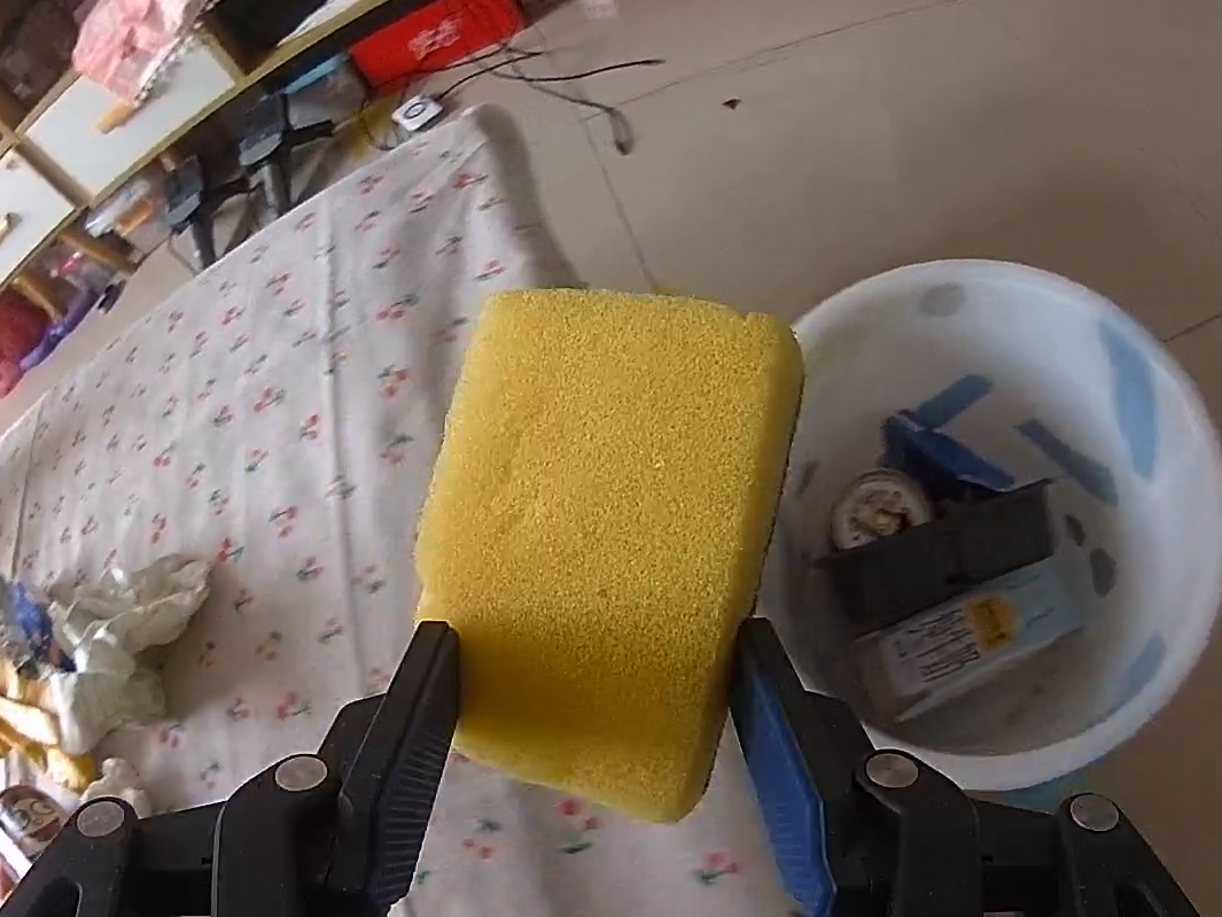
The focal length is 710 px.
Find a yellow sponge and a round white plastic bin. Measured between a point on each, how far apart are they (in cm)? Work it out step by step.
Yellow sponge: pixel (594, 523), depth ≈ 11.3 cm
Round white plastic bin: pixel (1009, 358), depth ≈ 26.2 cm
Offset in the image plane ≈ 18.3 cm
Depth offset = 26.2 - 11.3 = 14.9 cm
Total distance = sqrt(offset in the image plane^2 + depth offset^2) = sqrt(18.3^2 + 14.9^2) = 23.6 cm
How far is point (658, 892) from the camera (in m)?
0.18
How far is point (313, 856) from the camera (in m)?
0.06
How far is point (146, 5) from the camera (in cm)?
72.9
